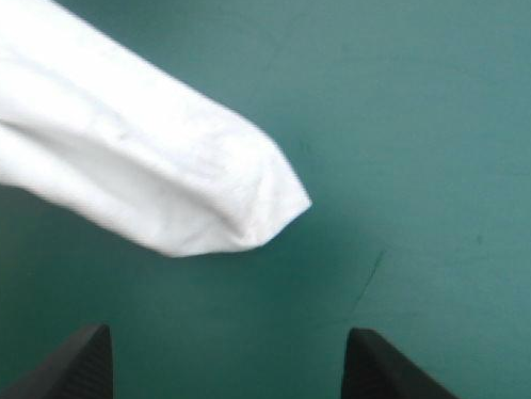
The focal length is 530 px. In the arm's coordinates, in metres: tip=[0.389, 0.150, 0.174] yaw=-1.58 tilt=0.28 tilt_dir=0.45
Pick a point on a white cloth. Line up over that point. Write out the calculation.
White cloth: pixel (5, 91)
Where the gripper would land: (251, 282)
Error right in the picture ~ -0.099 m
Error up in the picture ~ 0.073 m
Picture right, in the arm's axes = (cos(yaw), sin(yaw)) = (cos(-1.58), sin(-1.58)) = (-0.009, -1.000)
Picture up, in the arm's axes = (-sin(yaw), cos(yaw)) = (1.000, -0.009)
Move = error right * picture right + error up * picture up = -0.099 * (-0.009, -1.000) + 0.073 * (1.000, -0.009) = (0.074, 0.098) m
Goal = tip + move = (0.389, 0.150) + (0.074, 0.098) = (0.463, 0.248) m
Length of the move = sqrt(0.074**2 + 0.098**2) = 0.123 m
Lined up already (within 0.02 m)? 0.123 >= 0.02, so no
